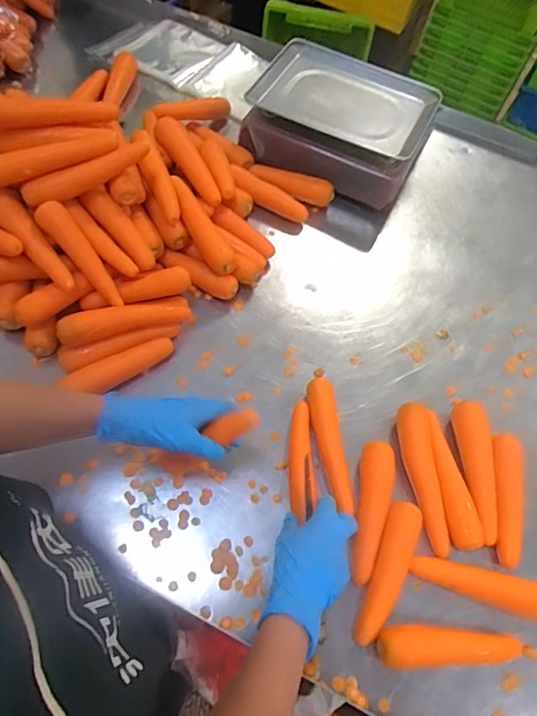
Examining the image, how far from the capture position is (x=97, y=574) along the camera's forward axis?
42.6 cm

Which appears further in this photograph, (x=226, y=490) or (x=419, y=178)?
(x=419, y=178)

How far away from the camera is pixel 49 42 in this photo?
3.873 feet

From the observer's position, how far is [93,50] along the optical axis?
105.5 centimetres

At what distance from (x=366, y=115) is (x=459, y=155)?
0.268m

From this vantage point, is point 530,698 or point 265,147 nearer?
point 530,698

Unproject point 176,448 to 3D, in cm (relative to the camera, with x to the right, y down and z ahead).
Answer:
(-10.2, 10.0, 51.7)

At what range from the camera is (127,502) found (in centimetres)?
60.8

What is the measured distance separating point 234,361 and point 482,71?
1805mm

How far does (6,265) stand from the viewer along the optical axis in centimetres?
67.6

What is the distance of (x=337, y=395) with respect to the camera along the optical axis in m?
0.711

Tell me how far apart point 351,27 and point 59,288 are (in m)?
1.607

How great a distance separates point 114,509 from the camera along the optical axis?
0.602 m

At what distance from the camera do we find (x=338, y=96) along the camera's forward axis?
0.898 meters

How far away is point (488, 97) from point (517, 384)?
164.3cm

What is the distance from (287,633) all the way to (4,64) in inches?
45.75

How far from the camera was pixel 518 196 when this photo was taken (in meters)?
0.970

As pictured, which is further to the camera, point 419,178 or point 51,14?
point 51,14

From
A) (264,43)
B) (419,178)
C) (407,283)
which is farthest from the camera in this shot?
(264,43)

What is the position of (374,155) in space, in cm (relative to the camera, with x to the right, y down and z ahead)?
(18.9, -36.1, 83.4)

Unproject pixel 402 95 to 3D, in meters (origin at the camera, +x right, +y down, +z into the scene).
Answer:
(0.265, -0.519, 0.923)

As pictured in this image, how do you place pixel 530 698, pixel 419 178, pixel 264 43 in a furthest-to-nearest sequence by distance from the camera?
pixel 264 43 > pixel 419 178 > pixel 530 698

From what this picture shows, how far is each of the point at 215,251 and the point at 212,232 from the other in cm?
3.5
